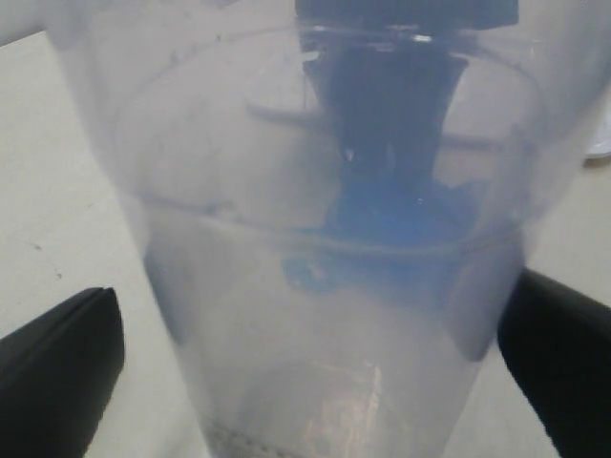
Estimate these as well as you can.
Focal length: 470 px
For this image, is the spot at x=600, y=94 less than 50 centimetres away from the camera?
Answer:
yes
